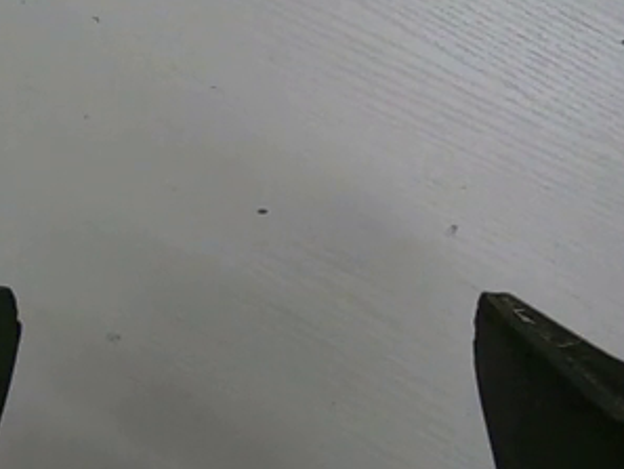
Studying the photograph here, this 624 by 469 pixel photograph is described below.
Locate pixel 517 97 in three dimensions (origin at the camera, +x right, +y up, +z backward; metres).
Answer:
(0.081, 0.054, -0.328)

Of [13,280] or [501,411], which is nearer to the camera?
[501,411]

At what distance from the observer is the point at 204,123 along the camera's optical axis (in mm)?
332

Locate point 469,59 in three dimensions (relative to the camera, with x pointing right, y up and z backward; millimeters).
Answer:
(62, 69, -328)

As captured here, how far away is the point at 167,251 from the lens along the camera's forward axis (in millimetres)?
334

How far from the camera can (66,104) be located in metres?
0.33

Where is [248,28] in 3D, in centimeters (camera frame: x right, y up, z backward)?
(-2.6, 8.3, -33.0)

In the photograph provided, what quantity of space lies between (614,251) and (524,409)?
22.7 centimetres

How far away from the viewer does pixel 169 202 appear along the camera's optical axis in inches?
13.12

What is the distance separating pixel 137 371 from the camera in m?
0.34

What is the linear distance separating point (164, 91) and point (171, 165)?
0.03 m

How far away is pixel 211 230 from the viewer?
0.33 metres

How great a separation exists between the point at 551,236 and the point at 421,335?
6.4cm

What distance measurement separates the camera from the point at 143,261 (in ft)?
1.10

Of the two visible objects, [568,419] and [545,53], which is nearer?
[568,419]

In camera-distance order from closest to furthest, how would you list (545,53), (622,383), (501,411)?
(622,383) → (501,411) → (545,53)

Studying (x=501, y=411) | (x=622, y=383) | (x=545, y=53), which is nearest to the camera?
(x=622, y=383)

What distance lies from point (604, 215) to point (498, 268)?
1.80 inches

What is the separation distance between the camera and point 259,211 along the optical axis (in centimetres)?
33.3

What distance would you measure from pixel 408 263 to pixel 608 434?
0.794 feet

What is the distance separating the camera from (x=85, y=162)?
0.33 metres

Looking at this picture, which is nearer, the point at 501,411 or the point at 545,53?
the point at 501,411

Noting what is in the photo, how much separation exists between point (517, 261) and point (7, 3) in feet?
0.76
